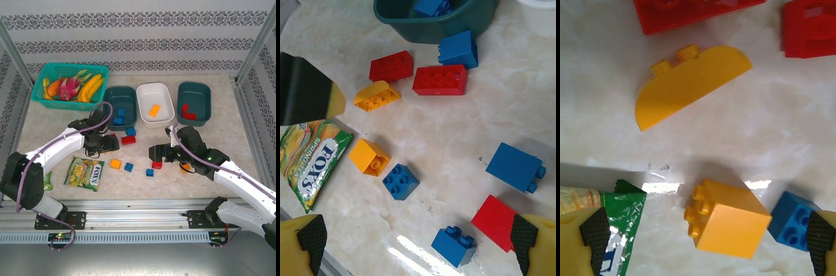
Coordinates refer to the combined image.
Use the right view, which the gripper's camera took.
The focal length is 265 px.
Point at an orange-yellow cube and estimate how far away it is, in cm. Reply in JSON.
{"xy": [727, 221], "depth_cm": 15.2}
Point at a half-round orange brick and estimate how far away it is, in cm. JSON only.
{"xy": [686, 90], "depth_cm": 12.6}
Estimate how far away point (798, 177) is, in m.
0.194
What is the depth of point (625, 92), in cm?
15.0
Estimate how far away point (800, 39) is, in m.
0.144
